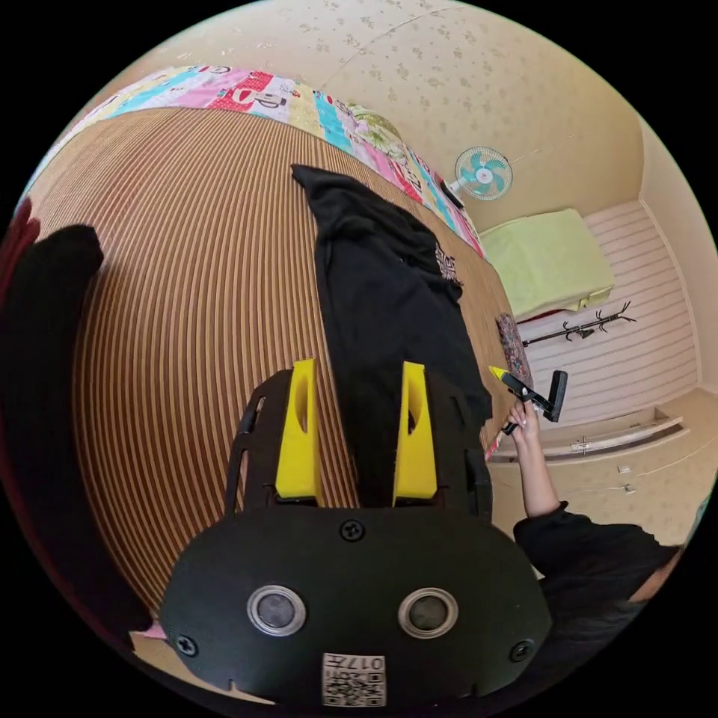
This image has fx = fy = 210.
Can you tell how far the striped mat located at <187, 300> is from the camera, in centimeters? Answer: approx. 16.7 centimeters
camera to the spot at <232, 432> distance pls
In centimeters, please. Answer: approx. 17.2 centimeters
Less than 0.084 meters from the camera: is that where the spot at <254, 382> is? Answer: no
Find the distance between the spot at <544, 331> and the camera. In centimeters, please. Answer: approx. 189.3 centimeters
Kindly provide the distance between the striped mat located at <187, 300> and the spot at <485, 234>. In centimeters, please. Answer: approx. 264.4 centimeters
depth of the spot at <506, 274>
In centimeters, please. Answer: approx. 177.2 centimeters
